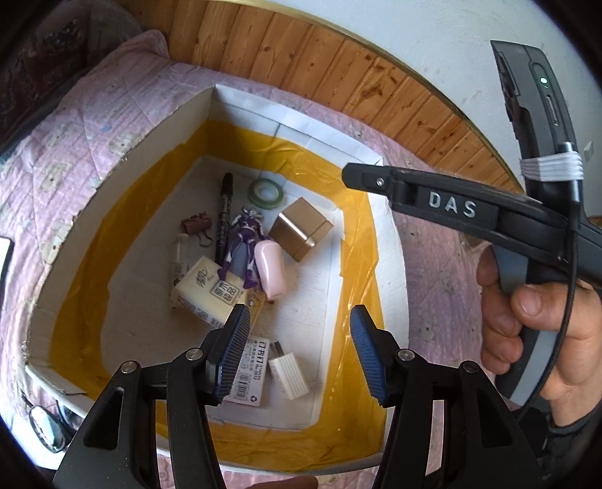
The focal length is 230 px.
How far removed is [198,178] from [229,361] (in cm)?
26.1

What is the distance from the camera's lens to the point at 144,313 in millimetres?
183

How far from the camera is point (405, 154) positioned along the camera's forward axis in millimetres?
601

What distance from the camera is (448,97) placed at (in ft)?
1.468

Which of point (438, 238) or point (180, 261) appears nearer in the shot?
point (180, 261)

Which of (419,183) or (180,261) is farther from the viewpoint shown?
(180,261)

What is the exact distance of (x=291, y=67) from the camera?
46.1cm

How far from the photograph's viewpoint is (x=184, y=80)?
390mm

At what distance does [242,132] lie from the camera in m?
0.255

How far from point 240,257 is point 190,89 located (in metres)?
0.424

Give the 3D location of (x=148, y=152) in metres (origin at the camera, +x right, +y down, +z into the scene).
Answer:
(-0.119, -0.077, 0.145)

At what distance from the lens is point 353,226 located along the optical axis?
283 mm

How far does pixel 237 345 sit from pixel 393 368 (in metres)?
0.064

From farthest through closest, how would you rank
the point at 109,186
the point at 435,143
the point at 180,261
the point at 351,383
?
the point at 435,143, the point at 180,261, the point at 351,383, the point at 109,186

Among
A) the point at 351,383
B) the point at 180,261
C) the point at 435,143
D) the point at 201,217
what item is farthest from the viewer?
the point at 435,143

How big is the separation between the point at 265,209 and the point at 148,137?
18.3cm

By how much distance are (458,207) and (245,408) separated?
0.227 metres

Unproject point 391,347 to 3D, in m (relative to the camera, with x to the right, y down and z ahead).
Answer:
(0.037, 0.038, 0.080)

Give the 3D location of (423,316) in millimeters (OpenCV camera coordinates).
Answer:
(202, 109, 326)

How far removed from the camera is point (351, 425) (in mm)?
141

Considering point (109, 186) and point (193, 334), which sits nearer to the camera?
point (109, 186)

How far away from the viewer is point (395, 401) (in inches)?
2.41

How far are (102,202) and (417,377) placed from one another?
0.623ft
